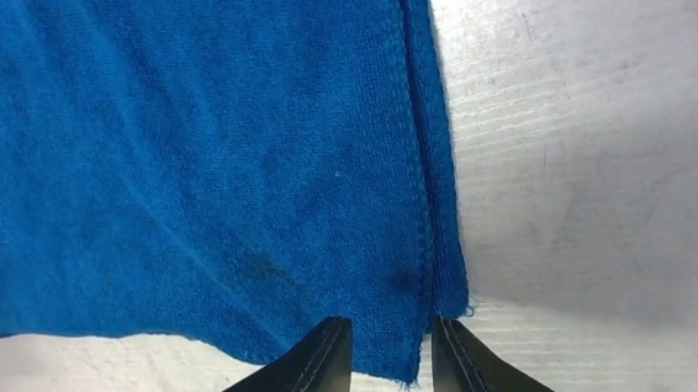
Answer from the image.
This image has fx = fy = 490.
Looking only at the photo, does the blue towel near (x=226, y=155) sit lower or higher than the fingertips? Higher
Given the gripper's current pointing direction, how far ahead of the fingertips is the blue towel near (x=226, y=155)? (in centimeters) Roughly 5.2 centimeters
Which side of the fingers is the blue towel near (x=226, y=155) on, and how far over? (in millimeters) Left 54 millimeters
